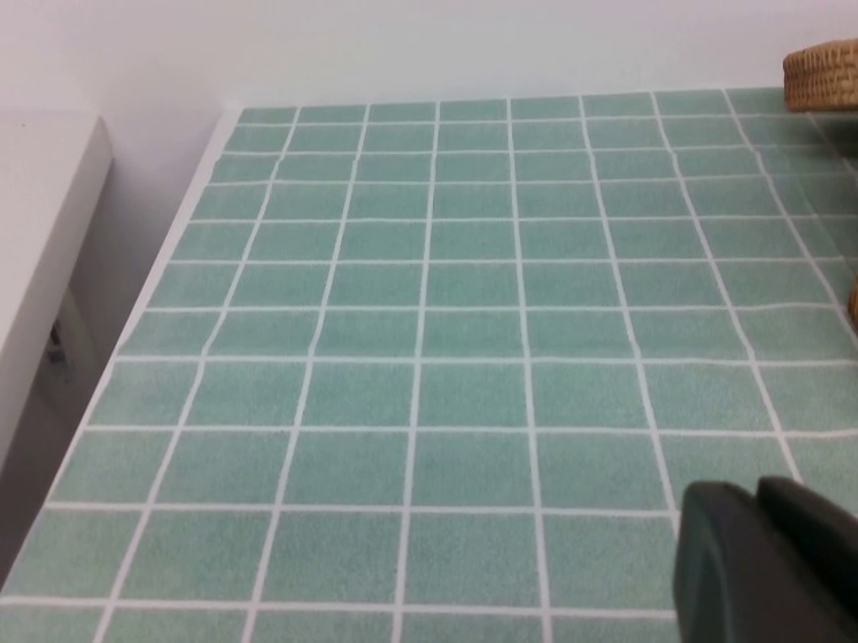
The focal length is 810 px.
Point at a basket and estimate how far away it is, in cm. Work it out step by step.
Position in the image: (821, 74)
Opposite edges: (820, 44), (820, 110)
Size in pixels = 110 − 44 = 66 px
Actual size ≈ 3.8 cm
Depth = focal length × actual size / size in pixels = 810 × 3.8 / 66 = 46.6 cm
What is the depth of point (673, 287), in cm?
45.3
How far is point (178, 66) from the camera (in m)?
0.62
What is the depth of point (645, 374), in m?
0.40
